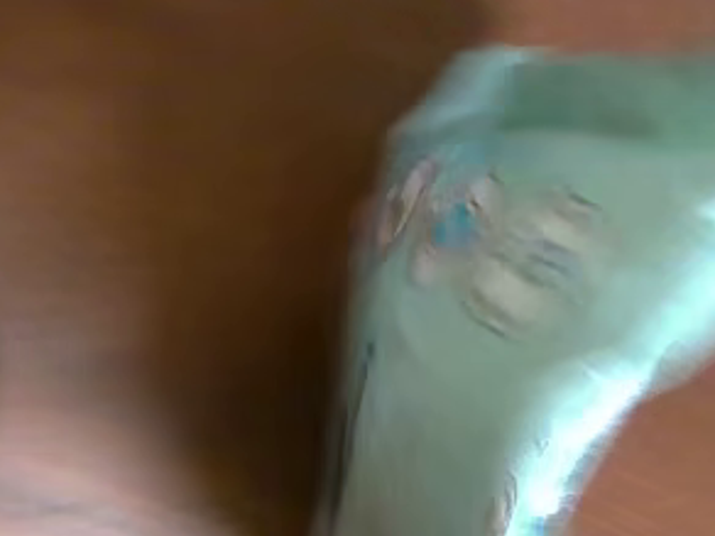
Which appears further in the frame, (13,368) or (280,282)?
(280,282)

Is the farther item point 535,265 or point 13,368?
point 535,265

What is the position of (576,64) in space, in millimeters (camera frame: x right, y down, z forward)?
(37, -35, 146)

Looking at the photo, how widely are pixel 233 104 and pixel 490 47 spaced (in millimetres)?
50

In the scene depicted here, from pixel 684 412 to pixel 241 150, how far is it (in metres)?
0.146

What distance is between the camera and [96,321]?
0.354 feet

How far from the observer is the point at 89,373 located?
4.29 inches

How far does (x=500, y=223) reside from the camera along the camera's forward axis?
12.8 cm

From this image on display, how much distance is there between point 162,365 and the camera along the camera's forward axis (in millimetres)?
116

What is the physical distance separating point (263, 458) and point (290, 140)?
5.3 centimetres

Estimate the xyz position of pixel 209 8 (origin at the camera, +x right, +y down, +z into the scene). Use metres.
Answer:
(-0.020, -0.035, 0.107)

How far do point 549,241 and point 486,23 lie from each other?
38 millimetres

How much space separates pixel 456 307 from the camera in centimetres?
12.6

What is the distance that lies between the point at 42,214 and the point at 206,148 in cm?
2.5

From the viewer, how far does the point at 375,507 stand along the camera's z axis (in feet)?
0.415

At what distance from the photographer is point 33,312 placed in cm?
10.2

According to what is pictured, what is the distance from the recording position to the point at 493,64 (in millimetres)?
140

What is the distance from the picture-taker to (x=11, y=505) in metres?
0.106

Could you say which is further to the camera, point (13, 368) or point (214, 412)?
point (214, 412)

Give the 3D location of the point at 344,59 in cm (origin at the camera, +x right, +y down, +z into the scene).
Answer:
(-0.2, -3.1, 12.2)

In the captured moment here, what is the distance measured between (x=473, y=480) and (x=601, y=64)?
0.076 m
